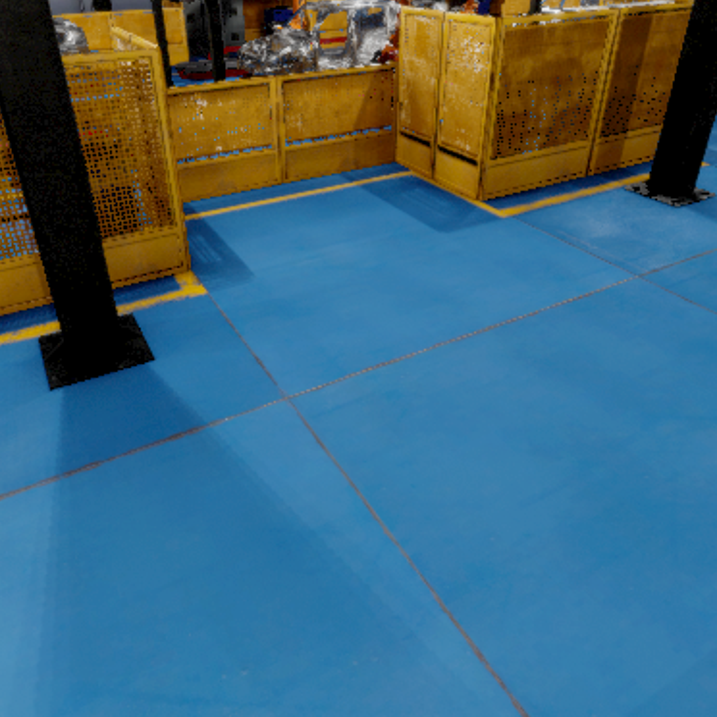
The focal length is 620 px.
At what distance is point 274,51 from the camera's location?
44.4 feet

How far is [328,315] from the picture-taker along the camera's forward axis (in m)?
5.81

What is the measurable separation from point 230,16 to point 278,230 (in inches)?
575

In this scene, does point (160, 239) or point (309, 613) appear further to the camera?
point (160, 239)

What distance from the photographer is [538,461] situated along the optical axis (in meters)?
4.32

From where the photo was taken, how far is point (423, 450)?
4.38m

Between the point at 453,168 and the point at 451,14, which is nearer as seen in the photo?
the point at 451,14

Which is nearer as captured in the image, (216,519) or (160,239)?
(216,519)

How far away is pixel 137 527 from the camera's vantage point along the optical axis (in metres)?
3.80

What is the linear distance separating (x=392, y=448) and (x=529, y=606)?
52.5 inches

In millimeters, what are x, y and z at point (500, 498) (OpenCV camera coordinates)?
(882, 857, 4052)

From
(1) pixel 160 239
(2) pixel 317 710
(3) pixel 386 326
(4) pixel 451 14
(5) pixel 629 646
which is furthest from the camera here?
(4) pixel 451 14

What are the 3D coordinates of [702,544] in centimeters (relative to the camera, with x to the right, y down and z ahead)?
(198, 105, 381)

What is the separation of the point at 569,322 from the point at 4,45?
16.3ft

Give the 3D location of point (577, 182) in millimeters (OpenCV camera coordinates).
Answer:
(3129, -2569, 8822)

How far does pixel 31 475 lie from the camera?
4.12 m

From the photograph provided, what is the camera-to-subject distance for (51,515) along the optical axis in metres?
3.86

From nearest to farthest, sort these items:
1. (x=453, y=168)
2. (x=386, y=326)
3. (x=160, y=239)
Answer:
(x=386, y=326), (x=160, y=239), (x=453, y=168)

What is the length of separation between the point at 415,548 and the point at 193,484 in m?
1.47

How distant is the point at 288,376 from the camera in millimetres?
5029

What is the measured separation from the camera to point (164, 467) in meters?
4.20

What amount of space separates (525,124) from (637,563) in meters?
6.03

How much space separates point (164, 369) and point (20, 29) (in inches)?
105
